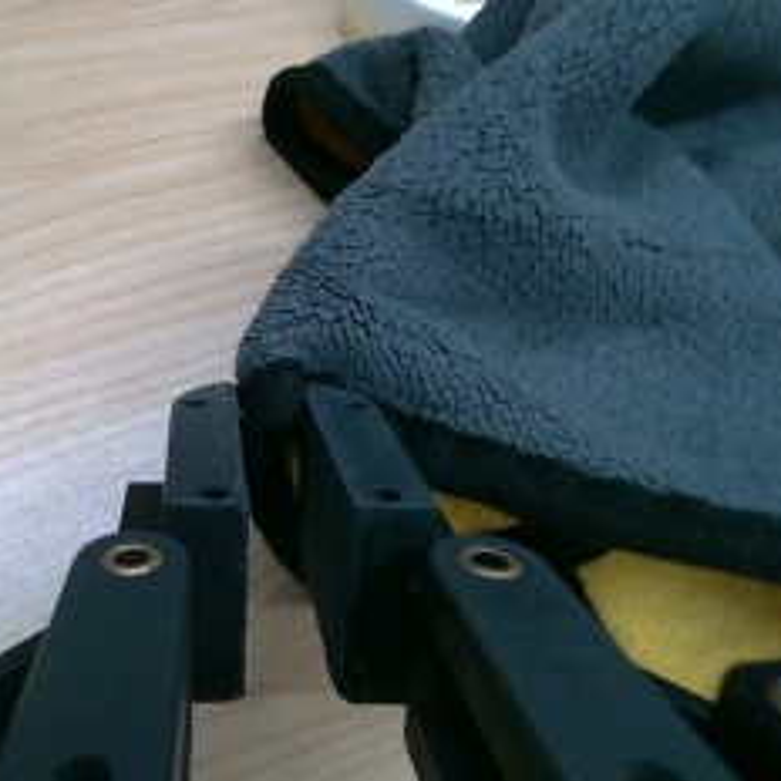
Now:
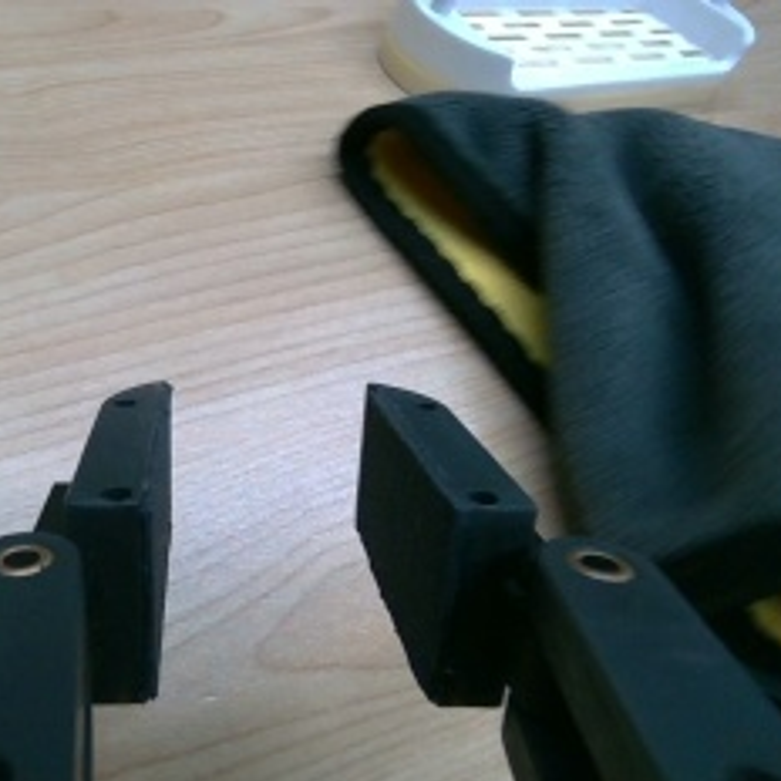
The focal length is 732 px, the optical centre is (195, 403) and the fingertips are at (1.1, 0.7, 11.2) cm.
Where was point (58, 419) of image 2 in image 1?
out of view
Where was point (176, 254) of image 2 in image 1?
[120, 249]
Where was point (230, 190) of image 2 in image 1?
[179, 177]
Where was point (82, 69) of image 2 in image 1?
[23, 52]
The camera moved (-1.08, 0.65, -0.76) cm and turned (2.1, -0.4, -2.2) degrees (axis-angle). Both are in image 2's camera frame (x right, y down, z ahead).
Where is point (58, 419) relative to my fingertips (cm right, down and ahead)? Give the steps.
In image 1: out of view, so can't triangulate
Depth ≈ 15.1 cm
Right of the camera = (x - centre x) × depth / focal length = (58 - 195) × 15.1 / 732 = -2.8 cm
Down from the camera = (y - centre y) × depth / focal length = (419 - 403) × 15.1 / 732 = 0.3 cm
Offset = (right, down, depth) - fingertips = (-2.8, 0.3, 15.1) - (1.1, 0.7, 11.2) = (-3.9, -0.4, 3.9) cm
Between the fingers? no
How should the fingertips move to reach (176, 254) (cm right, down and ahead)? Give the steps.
In image 1: (120, 249)
Lens distortion: small
Corrected for the turn = (120, 249) rotated by (-2.1, 0.4, 2.2) degrees = (131, 274)
Shift in x = 131 - 176 = -45 px
Pixels from centre = 131 - 195 = -64 px
Depth = (focal length × move right - pixels from centre × move ahead) / shift = (732 × (-1.08) - (-64) × (-0.76)) / (-45) = (-790.56 - 48.64) / (-45) = -839.2 / (-45) = 18.6 cm
Right of the camera = (x - centre x) × depth / focal length = (176 - 195) × 18.6 / 732 = -0.5 cm
Down from the camera = (y - centre y) × depth / focal length = (254 - 403) × 18.6 / 732 = -3.8 cm
Offset = (right, down, depth) - fingertips = (-0.5, -3.8, 18.6) - (1.1, 0.7, 11.2) = (-1.6, -4.5, 7.4) cm
Between the fingers? no
